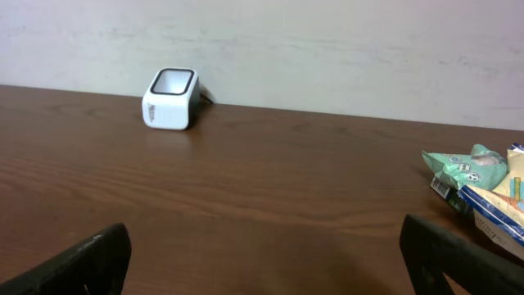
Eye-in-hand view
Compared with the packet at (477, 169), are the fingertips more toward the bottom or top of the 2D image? Bottom
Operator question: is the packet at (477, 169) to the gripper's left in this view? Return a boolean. False
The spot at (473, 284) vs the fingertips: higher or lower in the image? Lower
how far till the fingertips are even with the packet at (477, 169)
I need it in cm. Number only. 23.0
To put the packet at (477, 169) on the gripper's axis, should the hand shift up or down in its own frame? down
